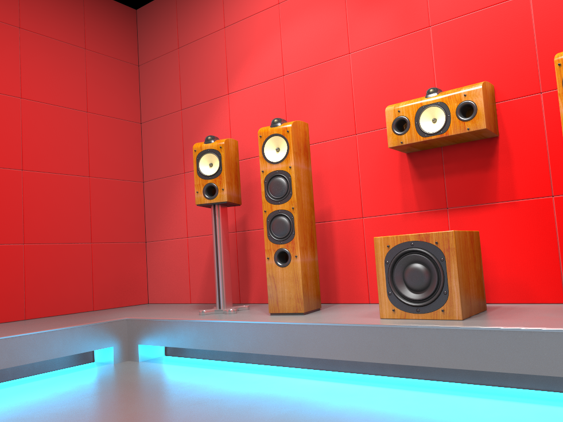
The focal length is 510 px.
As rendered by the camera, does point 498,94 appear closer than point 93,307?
Yes

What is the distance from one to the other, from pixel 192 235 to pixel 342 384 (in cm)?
203

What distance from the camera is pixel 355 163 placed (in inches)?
119

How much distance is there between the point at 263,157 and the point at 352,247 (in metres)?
0.78

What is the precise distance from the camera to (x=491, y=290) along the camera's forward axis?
2.54 metres

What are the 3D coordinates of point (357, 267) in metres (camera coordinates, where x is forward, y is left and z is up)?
(3.00, -0.45, -0.33)

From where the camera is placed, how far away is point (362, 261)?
298 cm

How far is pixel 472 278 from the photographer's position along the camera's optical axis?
2171 mm

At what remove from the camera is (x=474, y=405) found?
1.74 metres

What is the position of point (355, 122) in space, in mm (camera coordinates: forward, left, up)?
(3046, -442, 530)

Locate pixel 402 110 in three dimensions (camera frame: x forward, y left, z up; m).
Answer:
(2.62, -0.62, 0.51)

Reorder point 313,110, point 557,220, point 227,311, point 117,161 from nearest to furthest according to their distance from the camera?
point 557,220 → point 227,311 → point 313,110 → point 117,161

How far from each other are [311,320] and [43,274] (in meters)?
2.10

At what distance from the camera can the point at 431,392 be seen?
1.92 meters

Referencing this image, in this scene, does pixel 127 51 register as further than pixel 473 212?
Yes

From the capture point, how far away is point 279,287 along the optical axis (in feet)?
8.67

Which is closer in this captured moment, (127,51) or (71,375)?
(71,375)

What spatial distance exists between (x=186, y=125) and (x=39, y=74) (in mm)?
1077

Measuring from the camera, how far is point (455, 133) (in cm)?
245

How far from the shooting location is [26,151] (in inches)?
137

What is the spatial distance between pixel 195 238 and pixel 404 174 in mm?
1710

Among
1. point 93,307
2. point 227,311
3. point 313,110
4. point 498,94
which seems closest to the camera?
point 498,94

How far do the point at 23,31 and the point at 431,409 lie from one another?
351cm
